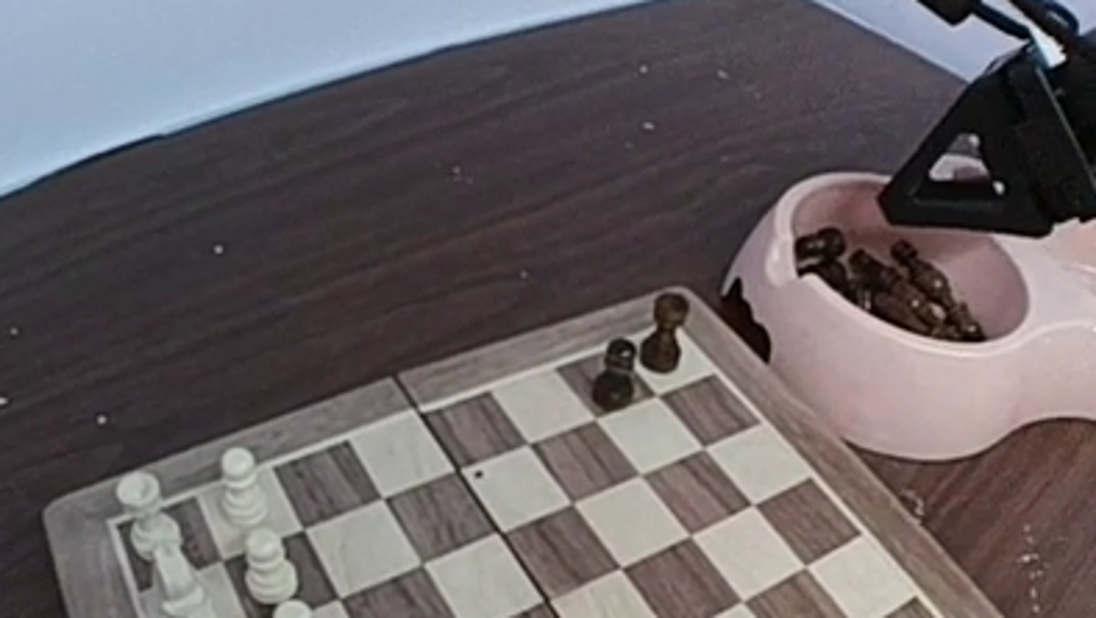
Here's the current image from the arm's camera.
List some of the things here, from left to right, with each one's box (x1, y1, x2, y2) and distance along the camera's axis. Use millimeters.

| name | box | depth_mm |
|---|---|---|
| white chess piece | [117, 473, 181, 560] | 288 |
| white chess piece | [220, 448, 267, 532] | 309 |
| white chess piece | [245, 526, 298, 607] | 290 |
| dark brown chess piece | [593, 340, 637, 409] | 354 |
| dark brown chess piece | [640, 292, 690, 373] | 364 |
| dark brown chess piece | [796, 225, 846, 273] | 421 |

